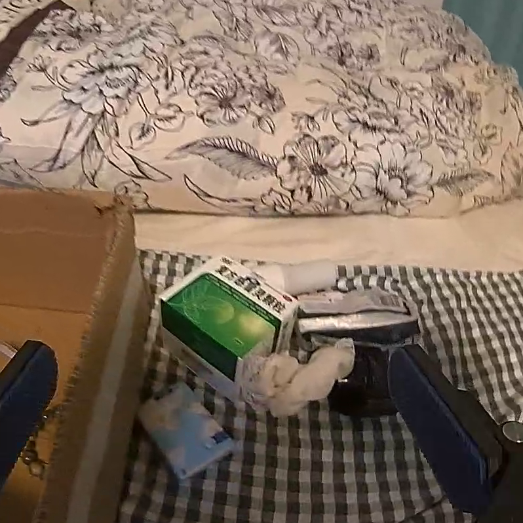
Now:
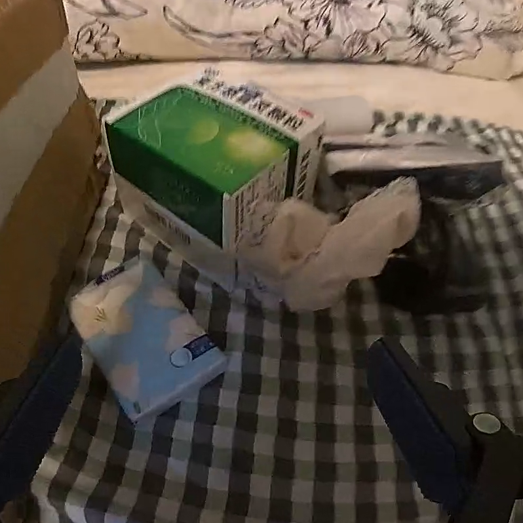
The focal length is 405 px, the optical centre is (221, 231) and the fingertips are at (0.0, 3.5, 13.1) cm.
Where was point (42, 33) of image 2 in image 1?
[128, 252]
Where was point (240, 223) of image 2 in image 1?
[245, 370]
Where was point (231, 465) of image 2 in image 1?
[238, 504]
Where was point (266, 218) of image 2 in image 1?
[260, 367]
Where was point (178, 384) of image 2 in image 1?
[207, 458]
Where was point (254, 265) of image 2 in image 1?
[252, 390]
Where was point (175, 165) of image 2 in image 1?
[207, 335]
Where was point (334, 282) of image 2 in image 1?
[299, 401]
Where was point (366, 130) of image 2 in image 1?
[331, 285]
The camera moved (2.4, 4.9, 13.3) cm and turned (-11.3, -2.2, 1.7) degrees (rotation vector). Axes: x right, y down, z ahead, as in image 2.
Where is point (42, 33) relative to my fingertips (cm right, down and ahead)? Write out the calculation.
Same point in image 1: (128, 252)
Lens distortion: too large to triangulate
Depth ≈ 15.4 cm
Right of the camera ≈ -8.0 cm
Down from the camera ≈ -8.9 cm
From the fingertips = (right, down, depth) - fingertips = (-8.0, -8.9, 15.4) - (0.0, 3.5, 13.1) = (-8.0, -12.4, 2.3) cm
Would the fingertips close on that exact spot? no
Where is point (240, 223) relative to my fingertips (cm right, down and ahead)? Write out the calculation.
Same point in image 1: (245, 370)
Lens distortion: too large to triangulate
Depth ≈ 17.8 cm
Right of the camera = (x - centre x) · depth / focal length = (240 - 221) · 17.8 / 405 = 0.8 cm
Down from the camera = (y - centre y) · depth / focal length = (223 - 231) · 17.8 / 405 = -0.4 cm
From the fingertips = (right, down, depth) - fingertips = (0.8, -0.4, 17.8) - (0.0, 3.5, 13.1) = (0.8, -3.9, 4.7) cm
Would the fingertips close on that exact spot? no
